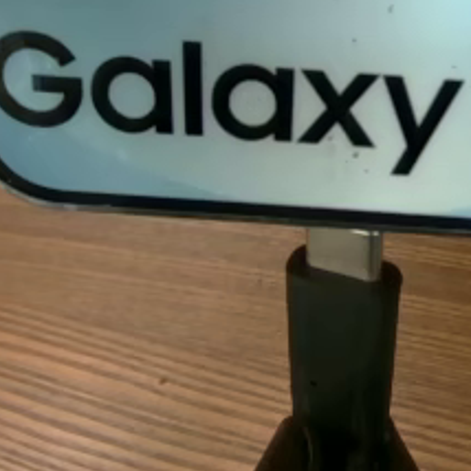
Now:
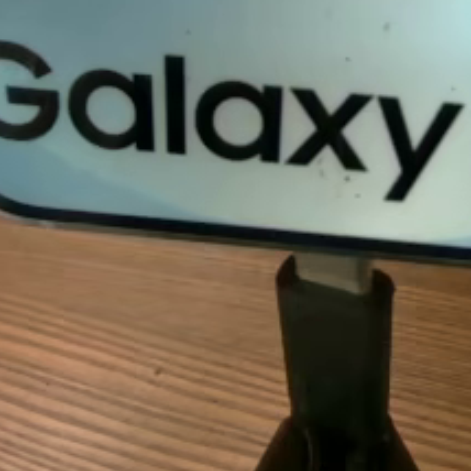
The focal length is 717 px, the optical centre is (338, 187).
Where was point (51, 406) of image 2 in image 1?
[56, 415]
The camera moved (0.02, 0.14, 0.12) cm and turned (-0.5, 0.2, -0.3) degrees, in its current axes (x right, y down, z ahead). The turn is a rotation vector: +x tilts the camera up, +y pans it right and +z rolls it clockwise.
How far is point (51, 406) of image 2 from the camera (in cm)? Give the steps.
In image 1: (56, 415)
Lens distortion: small
Without the rotation = (56, 415) rotated by (0.5, -0.2, 0.3) degrees = (53, 407)
Disparity in x = 53 - 51 = 2 px, too small to triangulate
Depth ≈ 34.4 cm
